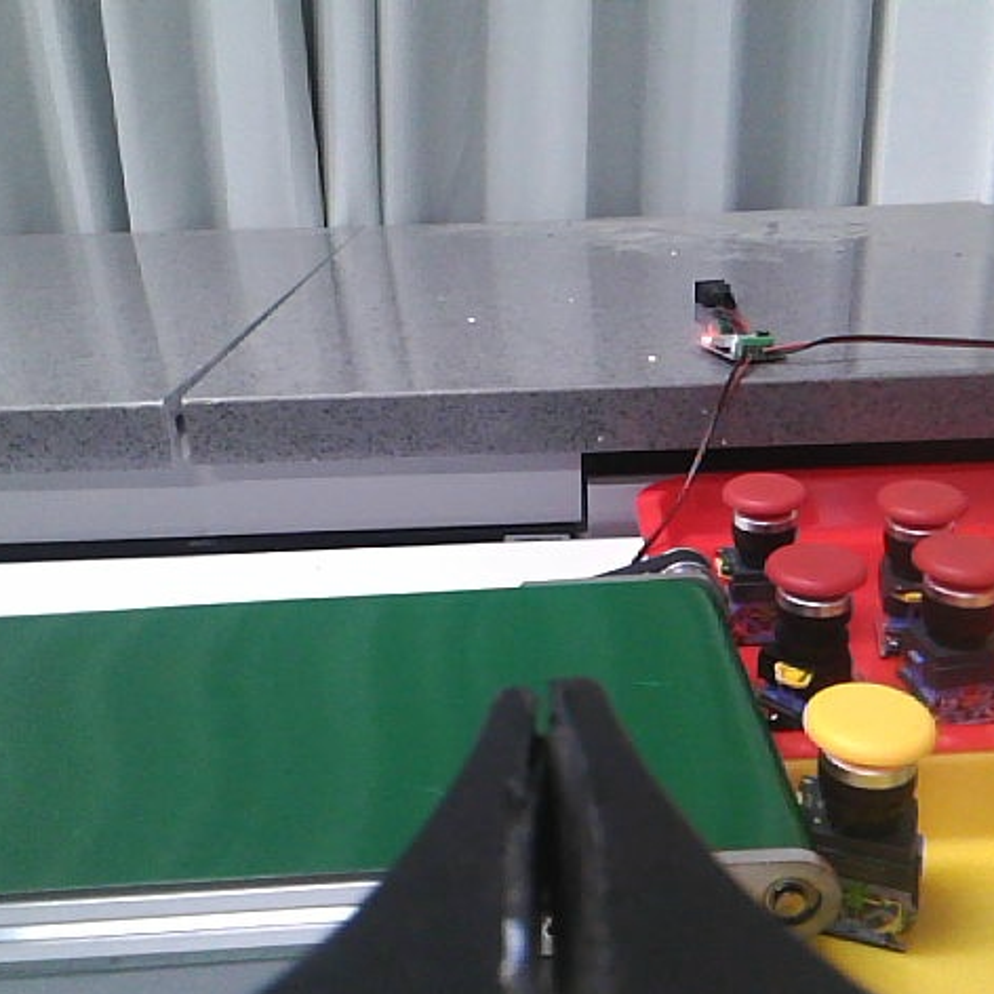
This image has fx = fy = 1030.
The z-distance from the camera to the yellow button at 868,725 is 30.8cm.
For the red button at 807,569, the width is 3.6cm.
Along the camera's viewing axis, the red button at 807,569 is 39.8cm out.
